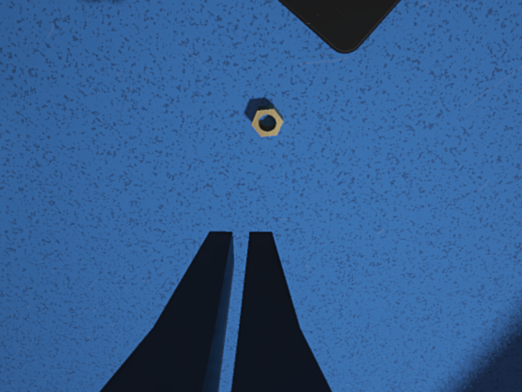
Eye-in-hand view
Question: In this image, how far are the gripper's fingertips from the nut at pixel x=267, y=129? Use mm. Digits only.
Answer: 120

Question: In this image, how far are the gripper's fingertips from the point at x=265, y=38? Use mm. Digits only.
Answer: 132

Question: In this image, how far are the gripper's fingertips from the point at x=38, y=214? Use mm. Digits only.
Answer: 209

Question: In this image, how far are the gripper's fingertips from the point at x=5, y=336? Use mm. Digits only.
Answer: 311

